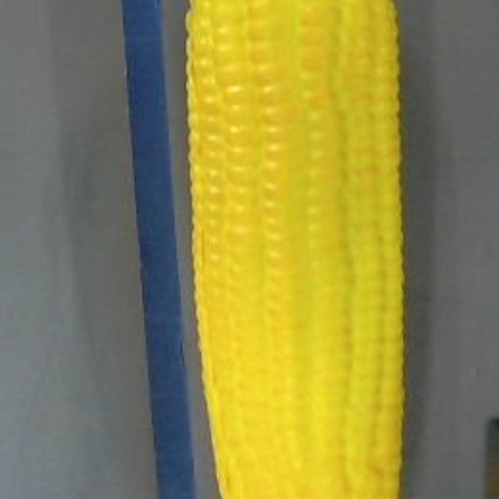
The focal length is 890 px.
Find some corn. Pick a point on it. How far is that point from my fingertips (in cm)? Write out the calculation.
Where the fingertips would meet: pixel (208, 445), depth ≈ 16.0 cm
Corn: pixel (292, 235), depth ≈ 19.0 cm
Ahead = object depth − fingertip depth = 19.0 − 16.0 = 3.0 cm
Right of the fingertips ≈ 2.0 cm
Down from the fingertips ≈ -3.4 cm
Total distance = √(ahead² + right² + down²) = √(3.0² + 2.0² + (-3.4)²) = 5.0 cm
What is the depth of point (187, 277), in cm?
23.4
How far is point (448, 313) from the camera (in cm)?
23.5
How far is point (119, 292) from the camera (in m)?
0.235
